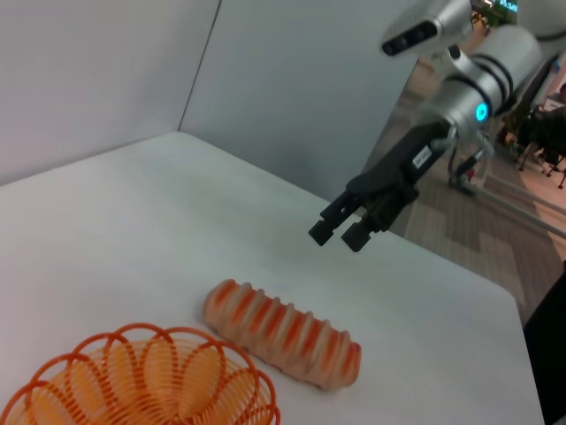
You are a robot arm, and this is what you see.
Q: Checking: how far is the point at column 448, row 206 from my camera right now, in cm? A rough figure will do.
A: 351 cm
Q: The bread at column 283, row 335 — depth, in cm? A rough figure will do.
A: 44 cm
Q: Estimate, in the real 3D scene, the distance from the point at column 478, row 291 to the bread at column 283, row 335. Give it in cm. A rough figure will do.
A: 41 cm
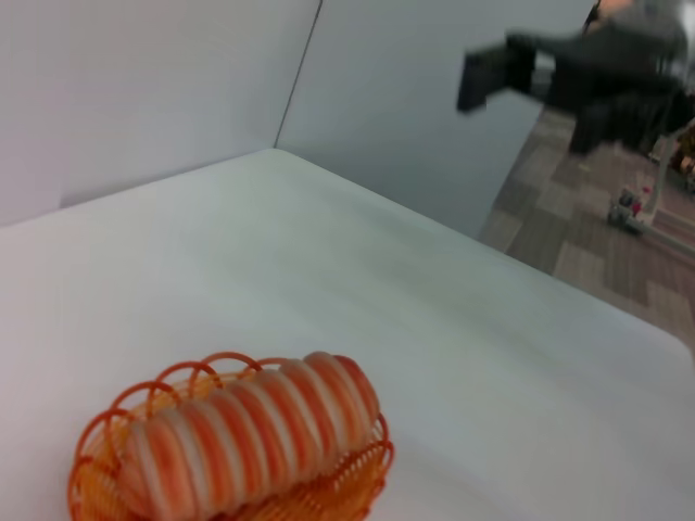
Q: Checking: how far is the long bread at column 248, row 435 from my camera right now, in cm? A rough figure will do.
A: 31 cm
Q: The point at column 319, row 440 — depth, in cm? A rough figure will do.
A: 33 cm
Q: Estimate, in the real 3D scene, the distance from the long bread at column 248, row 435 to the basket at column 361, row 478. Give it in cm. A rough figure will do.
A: 7 cm
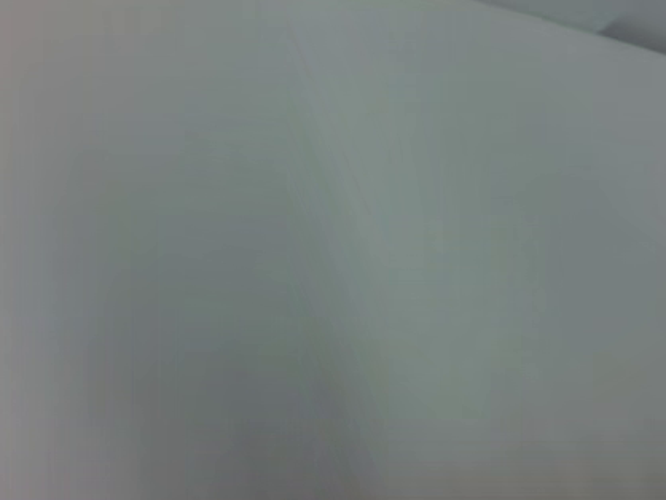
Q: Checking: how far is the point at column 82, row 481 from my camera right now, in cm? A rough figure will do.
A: 22 cm
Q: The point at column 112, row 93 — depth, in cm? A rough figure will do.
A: 28 cm
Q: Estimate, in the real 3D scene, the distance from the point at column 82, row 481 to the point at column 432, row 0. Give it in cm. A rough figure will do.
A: 26 cm
